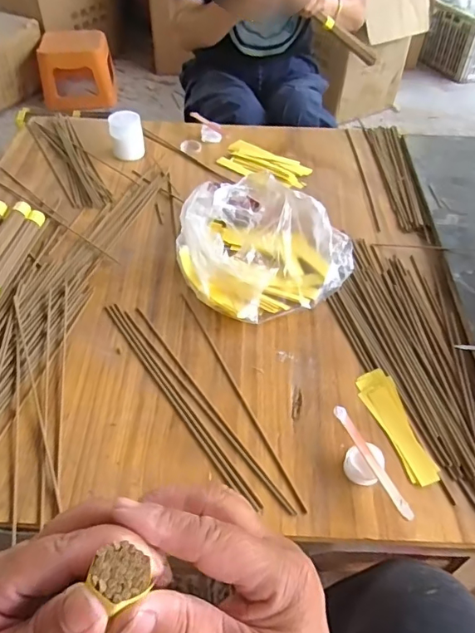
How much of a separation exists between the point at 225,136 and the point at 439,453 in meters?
0.658

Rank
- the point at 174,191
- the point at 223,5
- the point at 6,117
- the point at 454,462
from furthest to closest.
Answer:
the point at 6,117
the point at 223,5
the point at 174,191
the point at 454,462

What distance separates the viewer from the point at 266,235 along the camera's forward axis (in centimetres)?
65.7

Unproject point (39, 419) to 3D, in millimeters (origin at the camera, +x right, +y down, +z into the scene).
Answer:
(-208, 109, 513)

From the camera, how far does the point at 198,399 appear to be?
539 mm

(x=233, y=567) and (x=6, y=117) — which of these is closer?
(x=233, y=567)

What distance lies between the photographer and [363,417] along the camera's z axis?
52.9 cm

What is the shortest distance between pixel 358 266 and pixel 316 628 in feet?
1.775

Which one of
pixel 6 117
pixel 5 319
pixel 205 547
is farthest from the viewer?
pixel 6 117

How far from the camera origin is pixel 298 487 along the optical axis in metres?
0.475

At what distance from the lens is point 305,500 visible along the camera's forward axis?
467mm

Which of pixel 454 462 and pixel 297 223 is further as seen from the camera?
pixel 297 223

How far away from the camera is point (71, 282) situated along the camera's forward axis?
2.106 feet

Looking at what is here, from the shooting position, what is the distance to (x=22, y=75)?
1.800 m

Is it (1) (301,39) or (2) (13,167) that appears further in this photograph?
(1) (301,39)

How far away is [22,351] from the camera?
0.567 metres

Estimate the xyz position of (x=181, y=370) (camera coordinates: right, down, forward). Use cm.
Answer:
(-6.5, 6.2, 56.5)

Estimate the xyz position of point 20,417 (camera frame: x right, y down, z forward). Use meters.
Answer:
(-0.228, 0.106, 0.514)

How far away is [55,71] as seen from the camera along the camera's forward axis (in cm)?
177.2

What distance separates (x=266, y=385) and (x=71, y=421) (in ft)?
0.704

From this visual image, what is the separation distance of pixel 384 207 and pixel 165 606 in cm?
71.0

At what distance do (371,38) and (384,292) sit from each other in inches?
50.53

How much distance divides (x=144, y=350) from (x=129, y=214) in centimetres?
26.6
